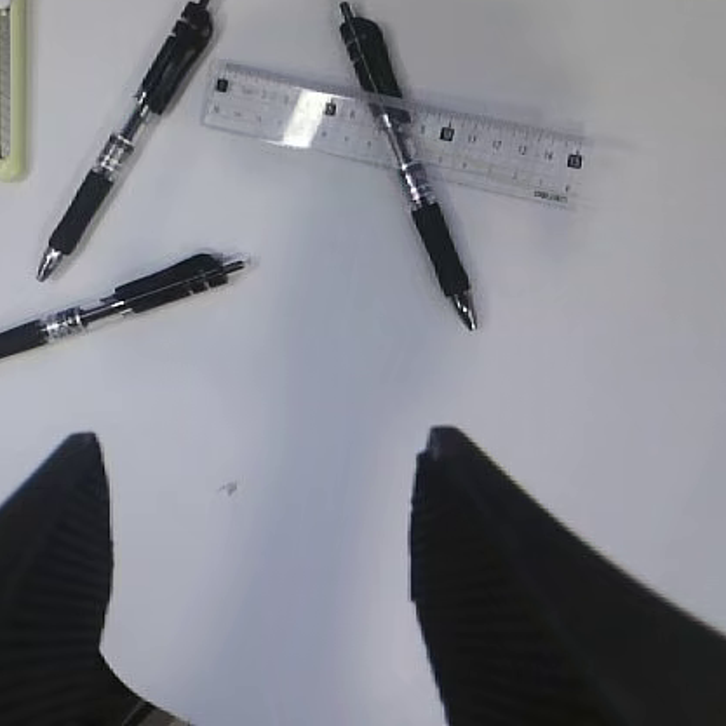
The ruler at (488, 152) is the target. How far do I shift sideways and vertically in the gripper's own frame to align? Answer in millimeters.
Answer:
right: 98 millimeters / down: 25 millimeters
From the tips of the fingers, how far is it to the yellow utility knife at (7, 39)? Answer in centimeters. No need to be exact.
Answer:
roughly 32 centimeters
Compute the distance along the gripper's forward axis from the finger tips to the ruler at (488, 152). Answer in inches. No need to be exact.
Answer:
roughly 9 inches
